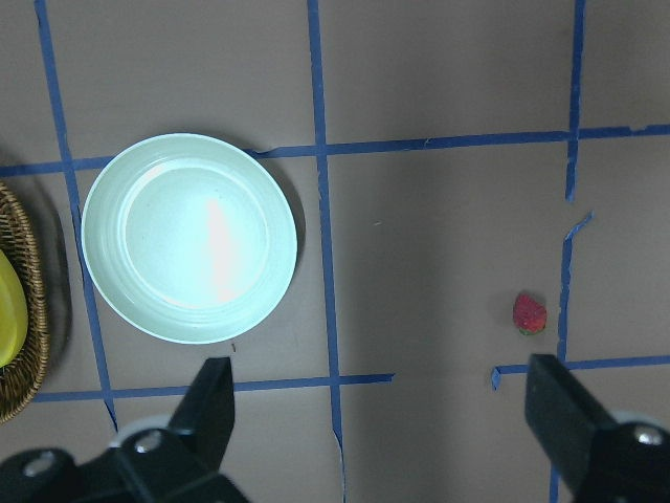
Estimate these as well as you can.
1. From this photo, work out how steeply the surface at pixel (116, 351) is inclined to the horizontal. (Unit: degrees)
0 degrees.
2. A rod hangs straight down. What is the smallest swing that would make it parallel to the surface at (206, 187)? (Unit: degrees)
86 degrees.
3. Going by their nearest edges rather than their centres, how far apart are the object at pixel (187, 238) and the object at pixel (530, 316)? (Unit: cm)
22 cm.
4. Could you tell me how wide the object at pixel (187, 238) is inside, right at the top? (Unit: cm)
19 cm.
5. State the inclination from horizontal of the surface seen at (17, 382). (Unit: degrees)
31 degrees.
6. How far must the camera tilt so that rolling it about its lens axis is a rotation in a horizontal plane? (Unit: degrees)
13 degrees.
